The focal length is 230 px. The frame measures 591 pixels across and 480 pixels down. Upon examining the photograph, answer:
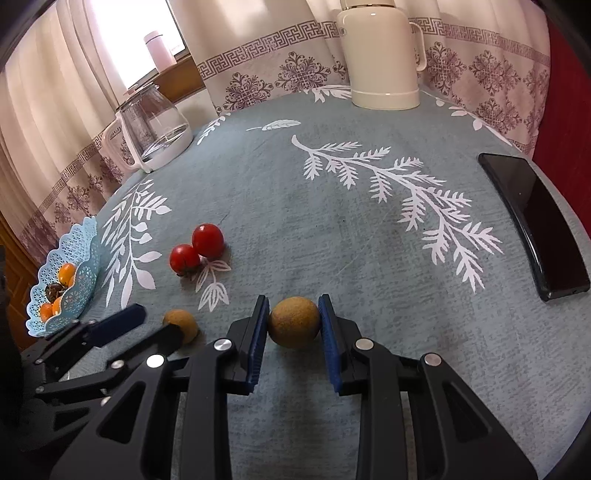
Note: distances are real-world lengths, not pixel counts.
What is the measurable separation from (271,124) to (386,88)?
0.660ft

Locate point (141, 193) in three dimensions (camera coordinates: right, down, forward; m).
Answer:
(-0.284, -0.093, 0.349)

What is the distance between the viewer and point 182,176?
1.062ft

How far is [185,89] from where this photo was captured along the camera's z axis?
505 mm

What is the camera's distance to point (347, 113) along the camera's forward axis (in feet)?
1.021

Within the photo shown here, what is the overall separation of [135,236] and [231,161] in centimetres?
17.4

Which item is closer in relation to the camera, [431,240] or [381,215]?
[431,240]

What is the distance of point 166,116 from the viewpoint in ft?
1.313

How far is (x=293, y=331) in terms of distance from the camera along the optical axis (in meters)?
0.104

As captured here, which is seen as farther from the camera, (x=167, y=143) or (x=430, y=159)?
(x=167, y=143)

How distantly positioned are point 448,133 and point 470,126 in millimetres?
52

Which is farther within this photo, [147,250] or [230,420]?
[147,250]

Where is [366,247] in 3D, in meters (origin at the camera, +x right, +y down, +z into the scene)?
(0.049, 0.003, 0.149)

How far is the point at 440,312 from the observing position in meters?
0.106

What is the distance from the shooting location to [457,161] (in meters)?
0.177

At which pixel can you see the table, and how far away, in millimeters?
(332, 236), 164 millimeters

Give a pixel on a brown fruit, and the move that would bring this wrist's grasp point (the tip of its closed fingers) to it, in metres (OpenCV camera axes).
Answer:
(294, 322), offset (-0.001, 0.001, -0.026)

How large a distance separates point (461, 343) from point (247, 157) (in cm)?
30.5

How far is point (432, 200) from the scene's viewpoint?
157 millimetres
